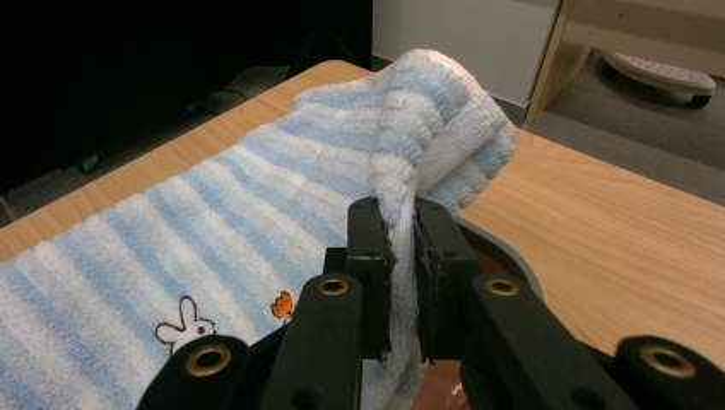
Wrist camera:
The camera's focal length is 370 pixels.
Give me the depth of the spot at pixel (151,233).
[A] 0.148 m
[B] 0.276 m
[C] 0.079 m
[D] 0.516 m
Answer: A
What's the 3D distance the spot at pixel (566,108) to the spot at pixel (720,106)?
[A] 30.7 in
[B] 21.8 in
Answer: B
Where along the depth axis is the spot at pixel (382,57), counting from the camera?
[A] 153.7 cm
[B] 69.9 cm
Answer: A
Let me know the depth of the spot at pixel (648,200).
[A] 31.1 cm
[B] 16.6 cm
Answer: A
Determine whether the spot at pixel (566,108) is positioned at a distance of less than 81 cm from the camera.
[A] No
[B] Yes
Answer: A
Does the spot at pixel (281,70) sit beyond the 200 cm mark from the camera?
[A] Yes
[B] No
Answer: B
